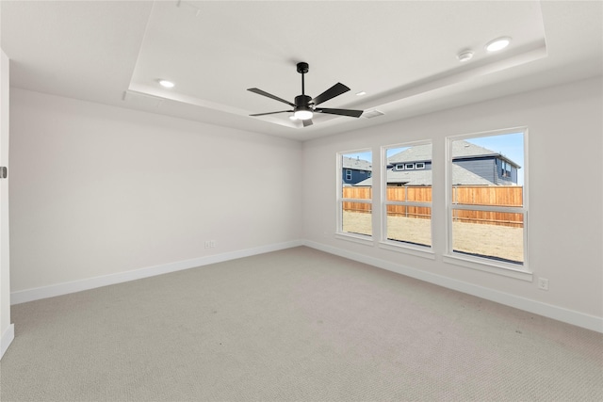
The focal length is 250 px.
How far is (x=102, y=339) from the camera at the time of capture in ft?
7.72

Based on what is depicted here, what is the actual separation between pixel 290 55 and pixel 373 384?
112 inches

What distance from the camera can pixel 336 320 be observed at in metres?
2.72

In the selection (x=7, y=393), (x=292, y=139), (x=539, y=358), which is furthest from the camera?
(x=292, y=139)

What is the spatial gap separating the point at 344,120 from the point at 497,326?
3382mm

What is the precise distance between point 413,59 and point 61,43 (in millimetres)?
3126

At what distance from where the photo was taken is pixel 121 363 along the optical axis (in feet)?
6.64

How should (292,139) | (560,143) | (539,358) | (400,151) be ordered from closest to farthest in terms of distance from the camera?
(539,358)
(560,143)
(400,151)
(292,139)

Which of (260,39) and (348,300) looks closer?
(260,39)

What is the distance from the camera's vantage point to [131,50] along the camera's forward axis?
7.32 ft

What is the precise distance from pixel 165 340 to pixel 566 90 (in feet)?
15.9

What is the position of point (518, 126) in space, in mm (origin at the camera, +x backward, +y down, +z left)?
(-3064, -898, -2621)

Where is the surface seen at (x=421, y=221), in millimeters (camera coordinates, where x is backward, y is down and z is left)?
(-4172, 341, -1974)

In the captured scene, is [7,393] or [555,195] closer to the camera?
[7,393]

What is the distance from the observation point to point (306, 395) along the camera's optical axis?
1.73m

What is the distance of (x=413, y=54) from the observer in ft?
7.94

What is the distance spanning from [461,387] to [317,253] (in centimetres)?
374

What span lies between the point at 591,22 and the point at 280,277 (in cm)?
407

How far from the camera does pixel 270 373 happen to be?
194cm

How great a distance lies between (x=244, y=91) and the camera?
10.9 feet

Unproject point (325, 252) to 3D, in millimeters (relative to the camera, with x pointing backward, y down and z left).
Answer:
(-5559, 1134, -526)

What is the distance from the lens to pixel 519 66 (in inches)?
94.7

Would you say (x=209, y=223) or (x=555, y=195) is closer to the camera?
(x=555, y=195)
